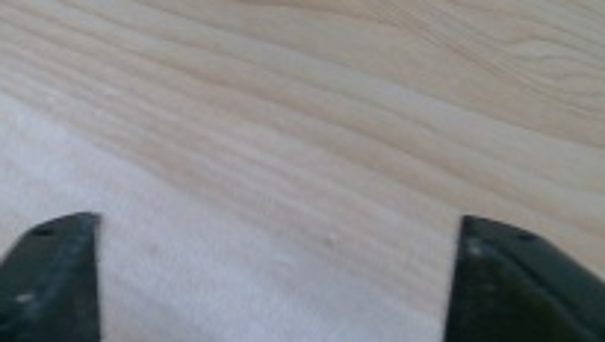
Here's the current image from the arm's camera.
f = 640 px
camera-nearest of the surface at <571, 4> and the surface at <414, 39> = The surface at <414, 39>.
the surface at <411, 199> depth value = 16.1 centimeters.
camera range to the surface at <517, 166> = 17.8 centimeters.
